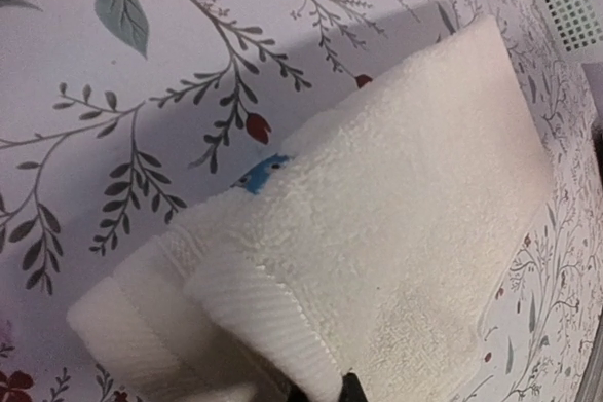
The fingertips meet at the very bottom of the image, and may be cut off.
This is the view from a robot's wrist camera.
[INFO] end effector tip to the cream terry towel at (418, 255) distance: 2.7 inches.
